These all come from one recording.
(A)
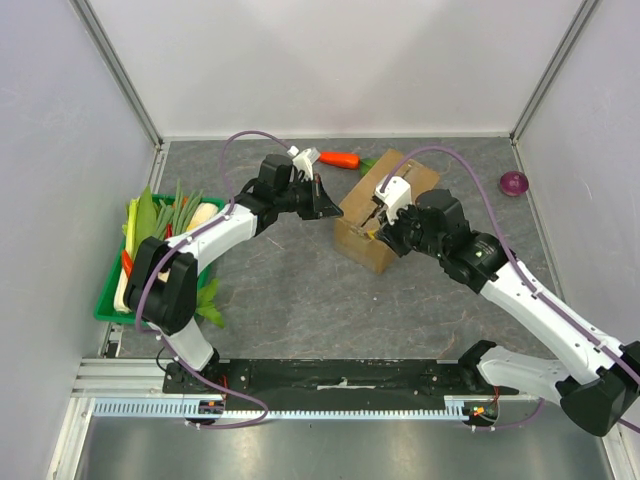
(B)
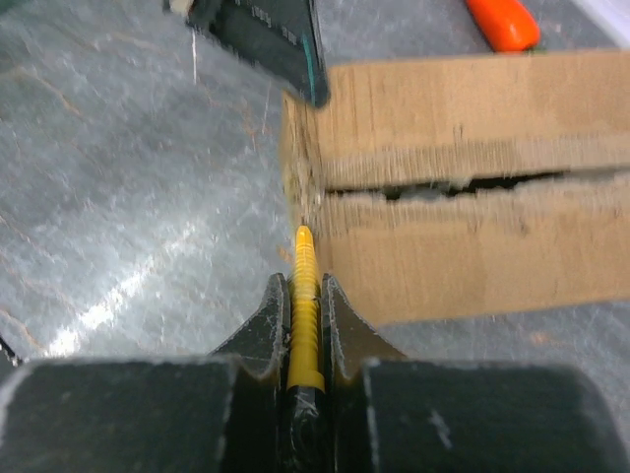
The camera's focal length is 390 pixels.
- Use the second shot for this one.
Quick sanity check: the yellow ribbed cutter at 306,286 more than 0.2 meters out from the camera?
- No.
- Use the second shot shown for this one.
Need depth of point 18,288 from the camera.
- Approx. 0.349 meters.
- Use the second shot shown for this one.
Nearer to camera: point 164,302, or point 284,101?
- Point 284,101.
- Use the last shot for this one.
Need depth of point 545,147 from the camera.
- Approx. 0.229 meters.
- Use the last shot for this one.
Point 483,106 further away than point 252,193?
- No.
